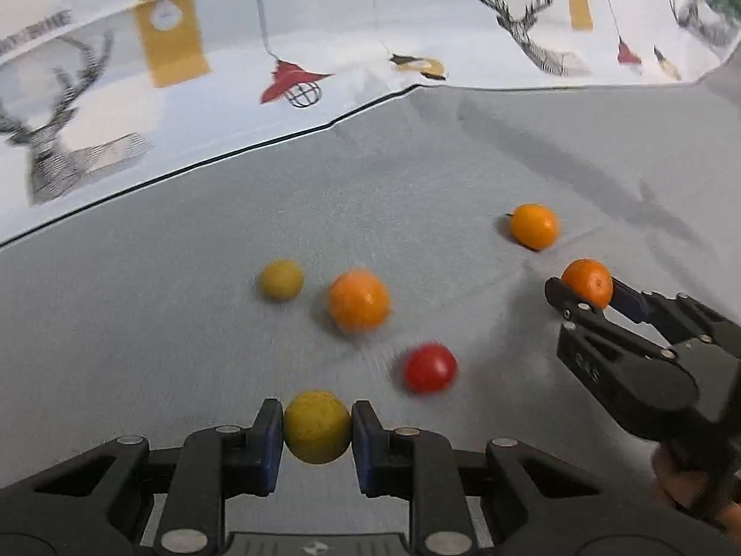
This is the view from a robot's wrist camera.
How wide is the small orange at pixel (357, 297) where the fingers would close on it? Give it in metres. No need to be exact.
0.04m, roughly.
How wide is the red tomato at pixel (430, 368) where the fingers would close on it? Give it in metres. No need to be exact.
0.03m, roughly.
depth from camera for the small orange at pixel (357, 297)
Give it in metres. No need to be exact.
The depth is 0.26m.
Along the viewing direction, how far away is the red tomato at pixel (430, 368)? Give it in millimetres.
Depth: 245mm.
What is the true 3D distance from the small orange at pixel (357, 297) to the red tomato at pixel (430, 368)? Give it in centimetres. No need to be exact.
Roughly 6cm.
